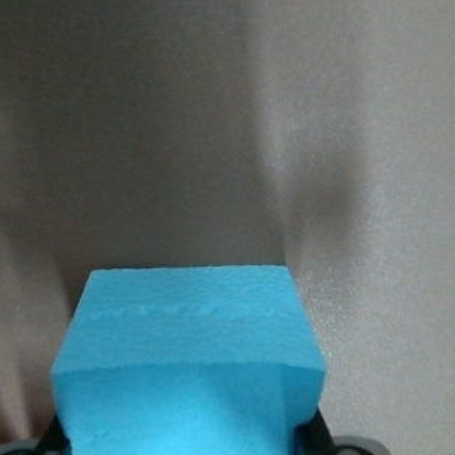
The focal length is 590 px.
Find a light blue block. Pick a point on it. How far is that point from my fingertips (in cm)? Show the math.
Where the fingertips would meet: pixel (192, 402), depth ≈ 16.4 cm
Light blue block: pixel (189, 369), depth ≈ 11.8 cm
Ahead = object depth − fingertip depth = 11.8 − 16.4 = -4.6 cm
Right of the fingertips ≈ 0.2 cm
Down from the fingertips ≈ -2.3 cm
Total distance = √(ahead² + right² + down²) = √((-4.6)² + 0.2² + (-2.3)²) = 5.1 cm
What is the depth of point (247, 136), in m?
0.166
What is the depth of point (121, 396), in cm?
11.9
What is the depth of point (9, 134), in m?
0.165
